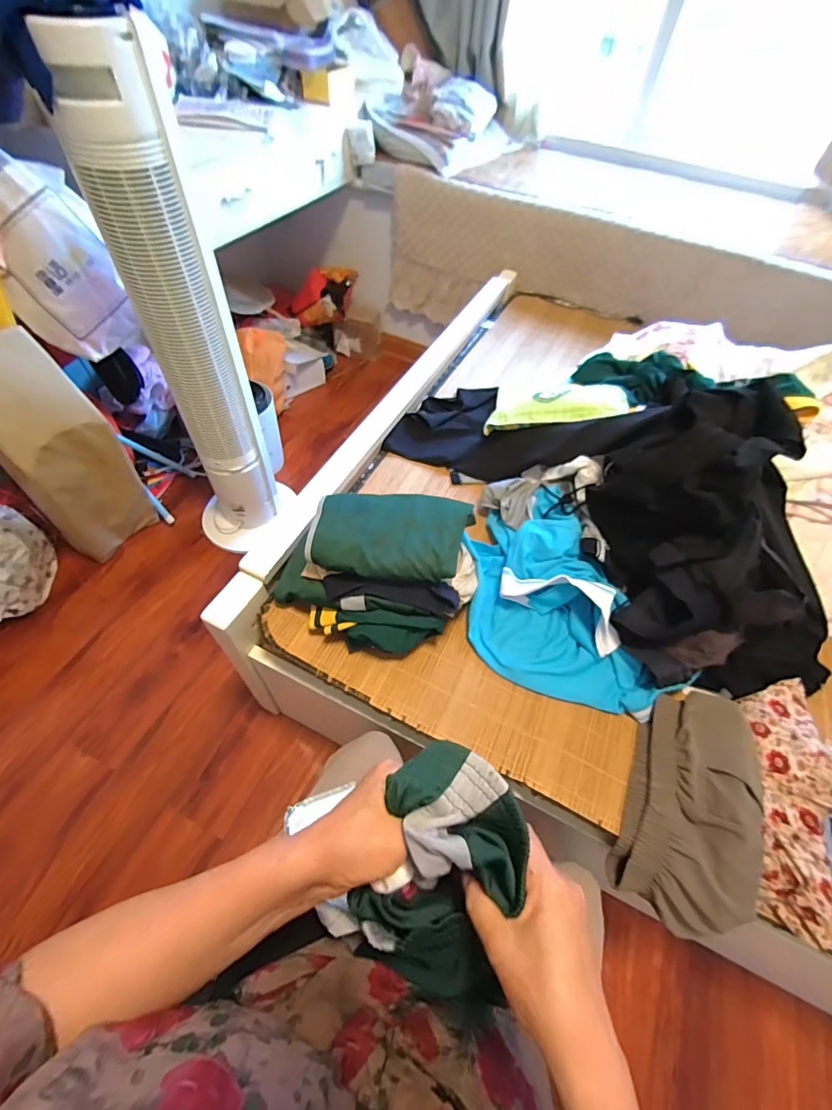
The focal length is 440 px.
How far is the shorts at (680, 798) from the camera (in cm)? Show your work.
Edges: (717, 693), (677, 936)
Real size ≈ 36.4 cm
Size in the image = √((717 - 677)² + (936 - 693)²) = 246 px
Depth = focal length · real size / size in the image = 440 · 36.4 / 246 = 65.1 cm
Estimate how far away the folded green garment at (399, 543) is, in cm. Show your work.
Edges: (308, 531), (461, 542)
Real size ≈ 24.6 cm
Size in the image = √((461 - 308)² + (542 - 531)²) = 153 px
Depth = focal length · real size / size in the image = 440 · 24.6 / 153 = 70.7 cm
